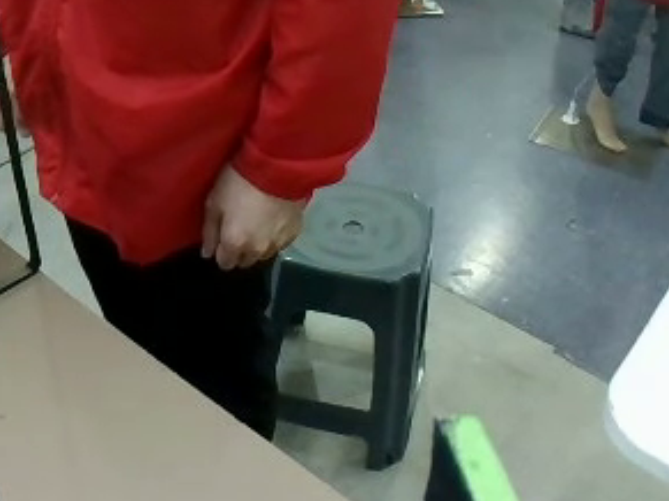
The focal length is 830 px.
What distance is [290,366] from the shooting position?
157.0cm

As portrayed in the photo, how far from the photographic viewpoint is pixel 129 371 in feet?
1.617

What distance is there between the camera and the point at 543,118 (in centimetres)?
252.6

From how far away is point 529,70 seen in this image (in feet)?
9.186

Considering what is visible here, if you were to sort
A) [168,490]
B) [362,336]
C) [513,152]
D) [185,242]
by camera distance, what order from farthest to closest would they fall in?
[513,152], [362,336], [185,242], [168,490]

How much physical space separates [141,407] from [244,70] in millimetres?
253

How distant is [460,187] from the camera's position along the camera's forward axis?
220.0 centimetres

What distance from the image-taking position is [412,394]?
1.440 meters

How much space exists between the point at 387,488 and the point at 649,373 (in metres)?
0.991

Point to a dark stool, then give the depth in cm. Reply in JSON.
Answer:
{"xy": [350, 306], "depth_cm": 128.7}

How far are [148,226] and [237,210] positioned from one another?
9.1cm

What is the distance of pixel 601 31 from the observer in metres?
2.280

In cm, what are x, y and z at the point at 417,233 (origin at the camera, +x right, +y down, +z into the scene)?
(13.4, -2.7, 133.0)

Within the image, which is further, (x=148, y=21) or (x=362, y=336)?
(x=362, y=336)

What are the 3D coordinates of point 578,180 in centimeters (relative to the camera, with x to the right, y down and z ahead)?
(68.8, -18.8, 225.7)

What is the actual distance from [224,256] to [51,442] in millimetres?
229

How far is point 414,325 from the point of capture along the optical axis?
4.347 feet

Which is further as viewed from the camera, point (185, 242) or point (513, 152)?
point (513, 152)
